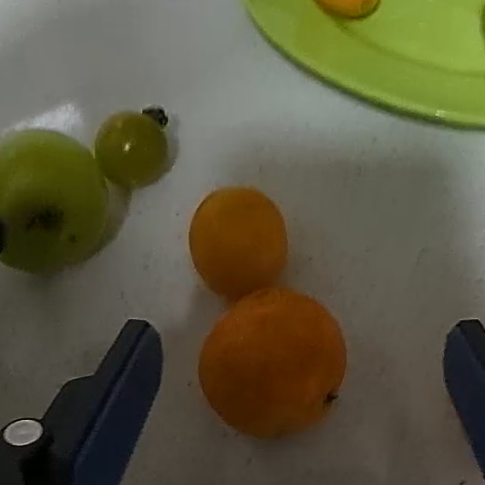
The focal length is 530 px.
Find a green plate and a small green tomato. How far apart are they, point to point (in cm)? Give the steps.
Green plate: pixel (279, 7), depth ≈ 23.2 cm
Small green tomato: pixel (130, 148), depth ≈ 18.3 cm
Difference in the image plane ≈ 8.5 cm
Depth difference = 23.2 − 18.3 = 4.9 cm
Straight-line distance = √(difference in the image plane² + depth difference²) = √(8.5² + 4.9²) = 9.8 cm
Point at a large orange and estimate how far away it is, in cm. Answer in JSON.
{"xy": [271, 362], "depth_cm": 12.4}
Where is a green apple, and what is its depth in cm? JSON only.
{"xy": [42, 199], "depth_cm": 14.8}
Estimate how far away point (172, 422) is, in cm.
14.8
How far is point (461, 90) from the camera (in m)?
0.206
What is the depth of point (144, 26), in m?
0.253
